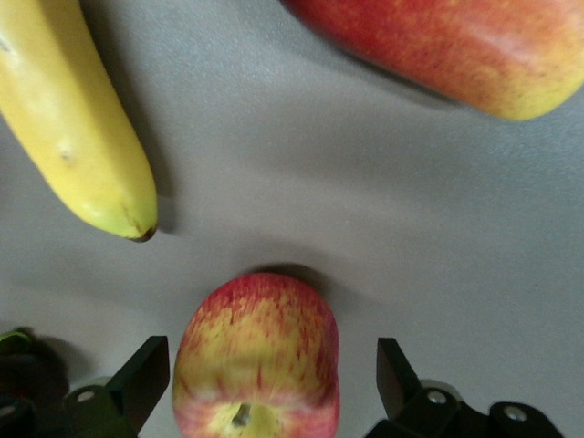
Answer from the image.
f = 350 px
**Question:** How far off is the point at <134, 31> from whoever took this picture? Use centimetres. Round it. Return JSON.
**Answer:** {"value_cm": 14}

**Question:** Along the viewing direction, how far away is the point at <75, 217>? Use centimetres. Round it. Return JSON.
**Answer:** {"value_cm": 18}

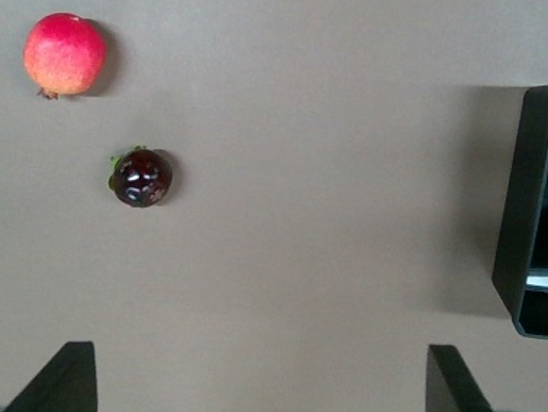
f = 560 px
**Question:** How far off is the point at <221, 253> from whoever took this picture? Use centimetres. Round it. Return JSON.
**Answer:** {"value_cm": 63}

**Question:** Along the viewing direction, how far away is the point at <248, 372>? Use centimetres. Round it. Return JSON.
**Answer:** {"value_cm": 67}

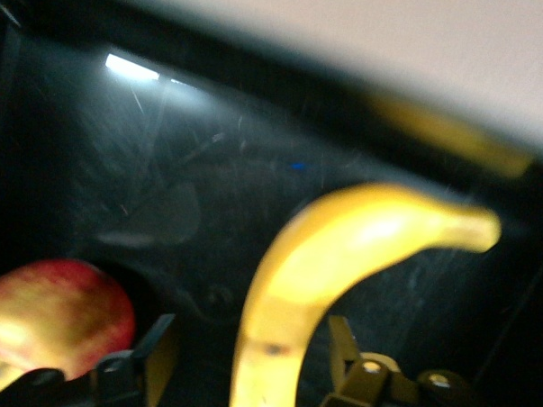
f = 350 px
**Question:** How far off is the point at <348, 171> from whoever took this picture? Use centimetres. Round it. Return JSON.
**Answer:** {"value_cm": 18}

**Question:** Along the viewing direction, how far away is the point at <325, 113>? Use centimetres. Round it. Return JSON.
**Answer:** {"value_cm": 17}

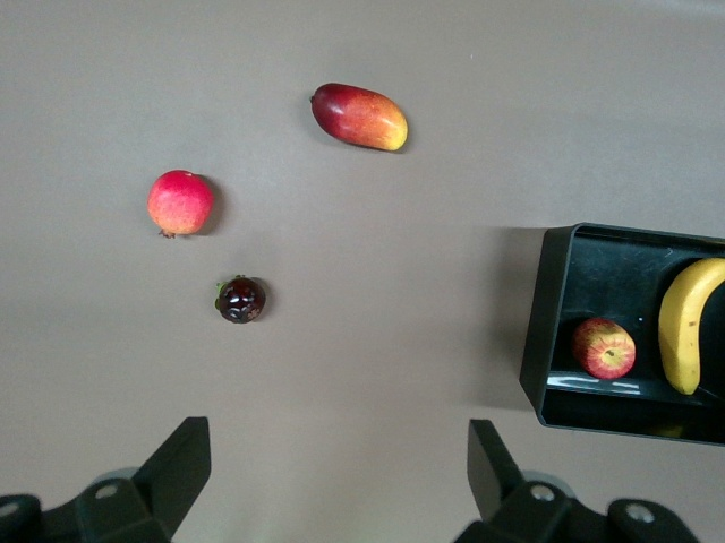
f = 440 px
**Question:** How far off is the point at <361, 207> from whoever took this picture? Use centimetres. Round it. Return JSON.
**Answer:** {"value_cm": 58}

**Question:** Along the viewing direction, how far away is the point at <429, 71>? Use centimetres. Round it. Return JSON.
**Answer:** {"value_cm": 55}

